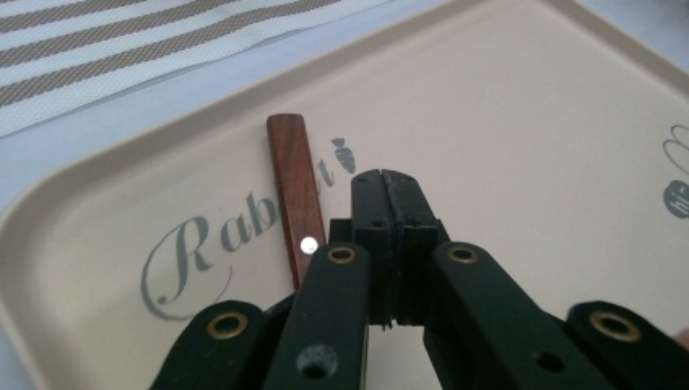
Prompt: Okay, pixel x=103, y=366 versus pixel x=187, y=221: which one's closer to the camera?
Response: pixel x=103, y=366

Prompt: Do you have the handle in sight? Reply YES or NO.
Response: YES.

Prompt: Pixel x=556, y=194 from pixel x=150, y=69, distance? Give it in mm.
Response: 209

